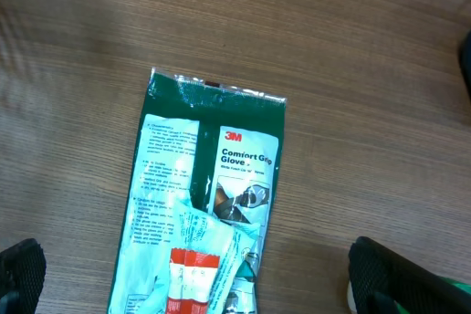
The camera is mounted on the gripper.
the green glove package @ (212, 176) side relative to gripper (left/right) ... right
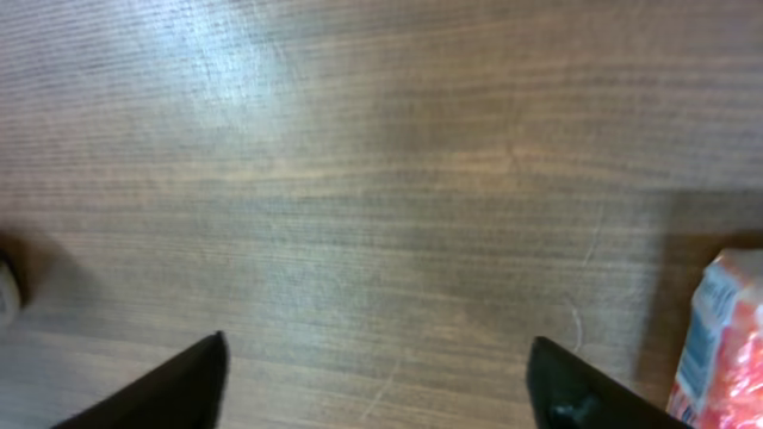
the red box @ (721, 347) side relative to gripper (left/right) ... right
